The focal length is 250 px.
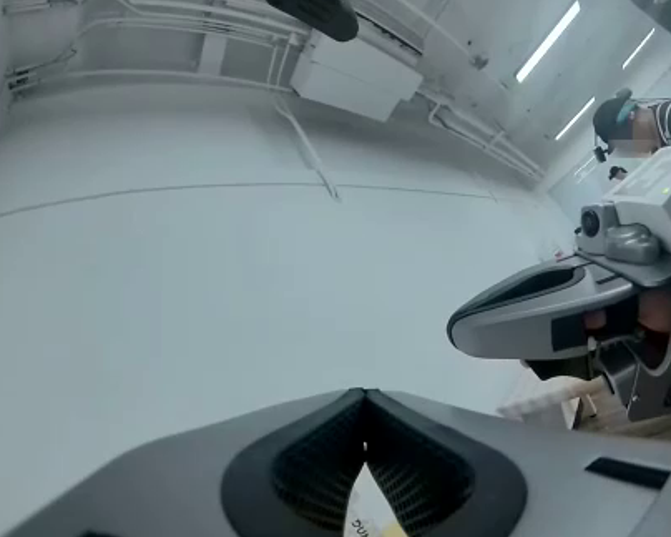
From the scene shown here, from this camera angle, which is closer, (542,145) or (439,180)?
(439,180)

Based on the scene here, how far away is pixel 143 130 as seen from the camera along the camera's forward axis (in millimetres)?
1036

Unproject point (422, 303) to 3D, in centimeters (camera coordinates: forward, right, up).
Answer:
(115.4, 41.8, -17.0)

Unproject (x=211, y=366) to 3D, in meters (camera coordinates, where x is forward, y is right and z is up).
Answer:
(0.664, -0.357, -0.279)

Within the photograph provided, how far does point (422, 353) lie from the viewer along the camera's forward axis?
0.985m

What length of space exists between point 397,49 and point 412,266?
5.421 ft

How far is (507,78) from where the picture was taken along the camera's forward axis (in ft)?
7.334

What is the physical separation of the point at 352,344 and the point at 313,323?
0.541 ft

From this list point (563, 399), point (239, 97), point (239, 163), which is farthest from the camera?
point (239, 97)

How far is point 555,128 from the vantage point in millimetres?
3481

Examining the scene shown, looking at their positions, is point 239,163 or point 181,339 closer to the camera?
point 181,339

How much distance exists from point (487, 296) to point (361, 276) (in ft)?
3.107

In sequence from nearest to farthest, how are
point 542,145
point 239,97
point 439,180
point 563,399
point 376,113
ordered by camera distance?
point 563,399 → point 239,97 → point 376,113 → point 439,180 → point 542,145

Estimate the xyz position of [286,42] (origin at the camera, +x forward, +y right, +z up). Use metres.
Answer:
(1.383, -0.375, 1.564)

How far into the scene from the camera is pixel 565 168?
4036 mm

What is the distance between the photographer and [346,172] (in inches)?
61.52

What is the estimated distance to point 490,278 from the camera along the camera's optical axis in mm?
1589

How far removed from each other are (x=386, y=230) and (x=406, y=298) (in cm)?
43.3

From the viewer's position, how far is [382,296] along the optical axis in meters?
1.079

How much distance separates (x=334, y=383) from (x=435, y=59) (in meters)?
2.811

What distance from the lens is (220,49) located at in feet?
4.237

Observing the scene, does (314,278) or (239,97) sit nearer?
(314,278)

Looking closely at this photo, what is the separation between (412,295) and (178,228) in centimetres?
103.8
